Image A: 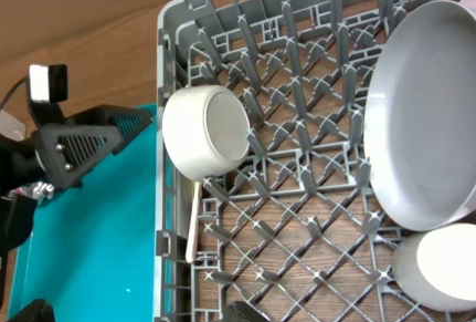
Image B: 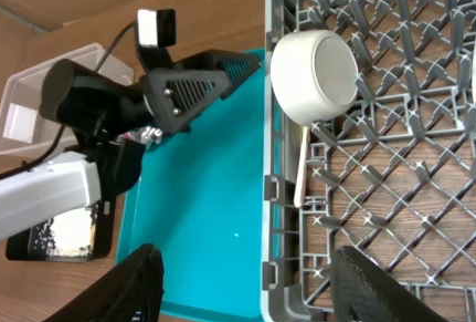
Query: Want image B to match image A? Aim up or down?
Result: Up
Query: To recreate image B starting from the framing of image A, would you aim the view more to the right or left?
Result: Left
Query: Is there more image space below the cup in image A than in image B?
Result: No
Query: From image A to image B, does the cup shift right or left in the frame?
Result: Right
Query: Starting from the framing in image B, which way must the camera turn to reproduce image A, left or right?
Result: Right
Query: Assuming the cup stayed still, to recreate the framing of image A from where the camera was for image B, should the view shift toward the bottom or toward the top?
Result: Toward the top
